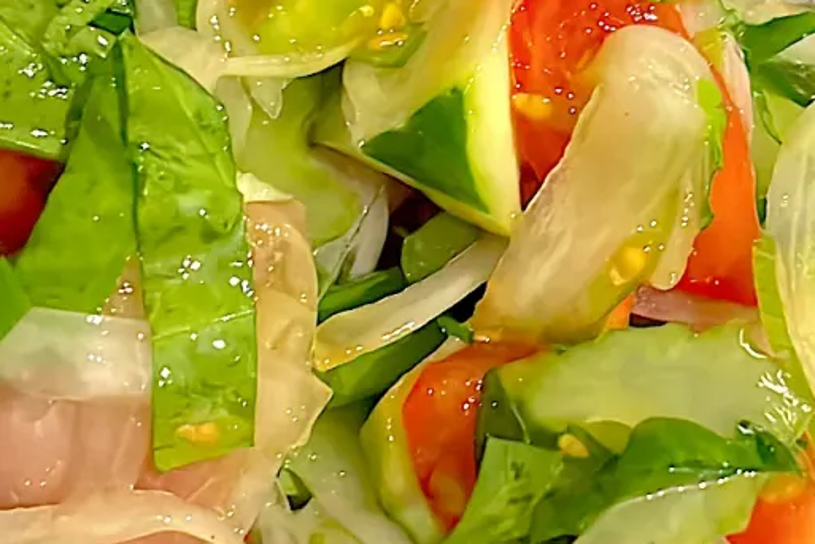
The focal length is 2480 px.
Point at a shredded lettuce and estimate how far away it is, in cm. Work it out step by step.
Position in the image: (188, 261)
Edges: (140, 42), (213, 454)
Apparent size = √((213 - 140)² + (454 - 42)²) = 418 px
Real size ≈ 4.2 cm
Depth = focal length × real size / apparent size = 2480 × 4.2 / 418 = 24.9 cm
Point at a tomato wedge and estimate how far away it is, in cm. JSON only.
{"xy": [577, 19], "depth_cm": 27.1}
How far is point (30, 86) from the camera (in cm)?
26.7
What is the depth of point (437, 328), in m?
0.27
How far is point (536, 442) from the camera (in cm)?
25.0
